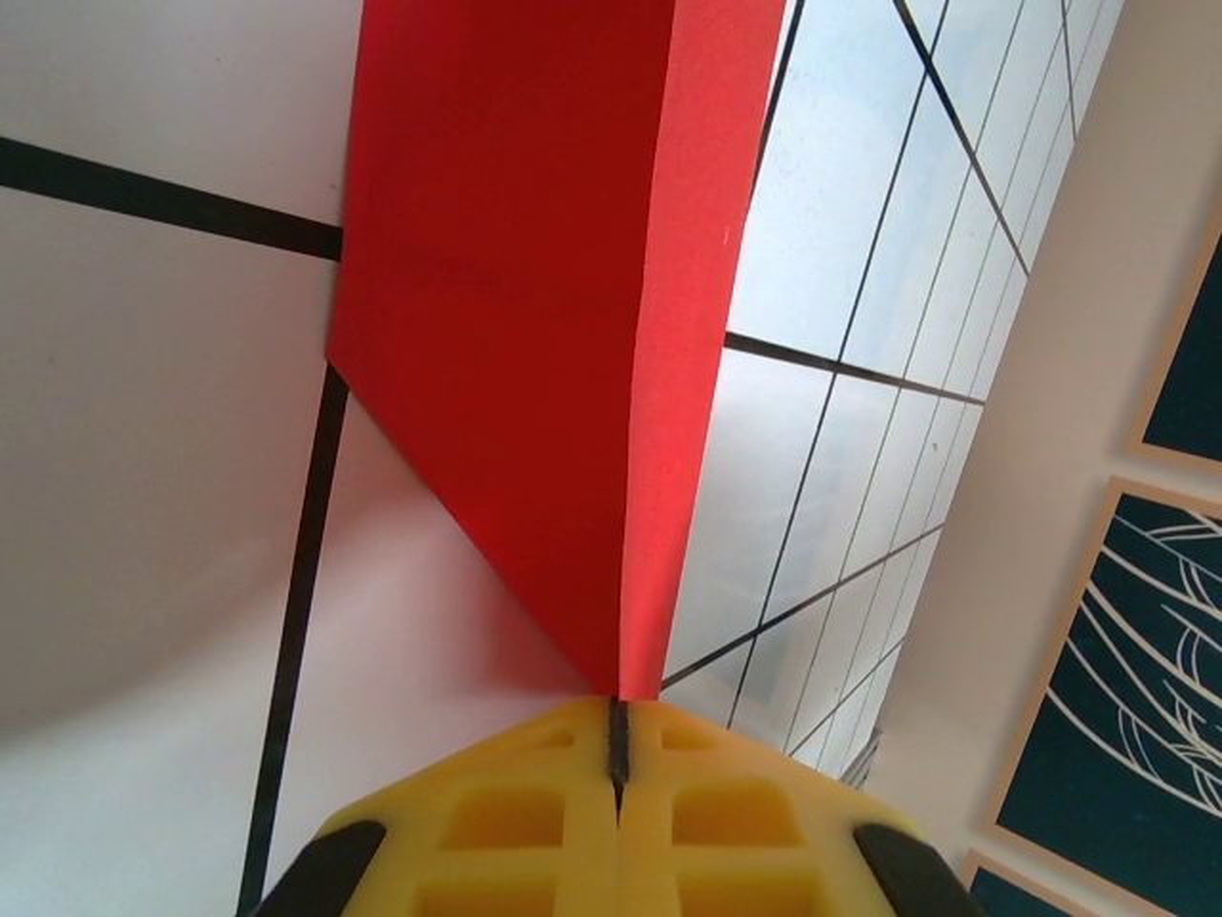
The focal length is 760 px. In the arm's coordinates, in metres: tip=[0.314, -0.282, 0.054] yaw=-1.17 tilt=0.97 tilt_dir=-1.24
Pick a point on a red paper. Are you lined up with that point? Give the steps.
Red paper: pixel (554, 151)
Where the gripper would land if it went straight down: (379, 603)
Error right in the picture ~ 0.018 m
Error up in the picture ~ 0.065 m
Picture right, in the arm's axes = (cos(yaw), sin(yaw)) = (cos(-1.17), sin(-1.17)) = (0.390, -0.921)
Picture up, in the arm's axes = (-sin(yaw), cos(yaw)) = (0.921, 0.390)
Move = error right * picture right + error up * picture up = 0.018 * (0.390, -0.921) + 0.065 * (0.921, 0.390) = (0.067, 0.009) m
Goal = tip + move = (0.314, -0.282) + (0.067, 0.009) = (0.381, -0.273) m
Distance to move = sqrt(0.067**2 + 0.009**2) = 0.068 m
Lined up (within 0.02 m)? 0.068 >= 0.02, so no
